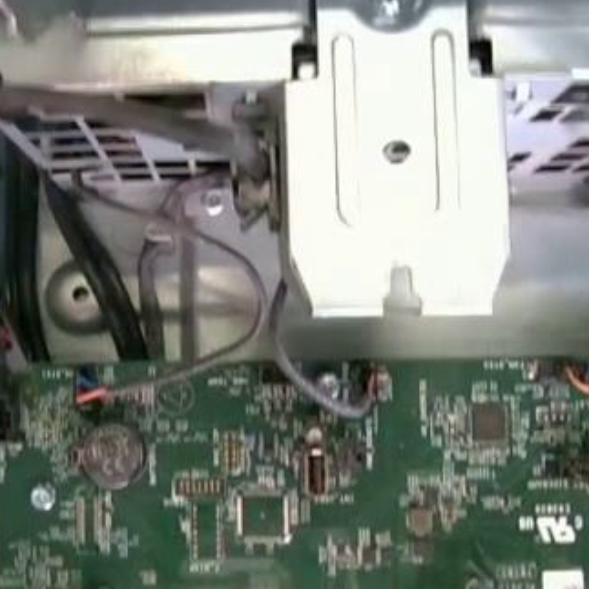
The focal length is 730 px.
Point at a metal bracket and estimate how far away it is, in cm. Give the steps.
Position in the image: (394, 148)
Opposite edges: (284, 123), (501, 118)
Span in the image = √((501 − 284)² + (123 − 118)²) = 217 px
True span ≈ 4.7 cm
Distance from the camera = focal length × true span ÷ span in the image = 730 × 4.7 ÷ 217 = 15.8 cm
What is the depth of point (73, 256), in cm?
25.4
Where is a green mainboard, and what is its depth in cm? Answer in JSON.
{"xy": [504, 482], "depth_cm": 23.3}
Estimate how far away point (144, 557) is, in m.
0.237
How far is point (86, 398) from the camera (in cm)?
22.1
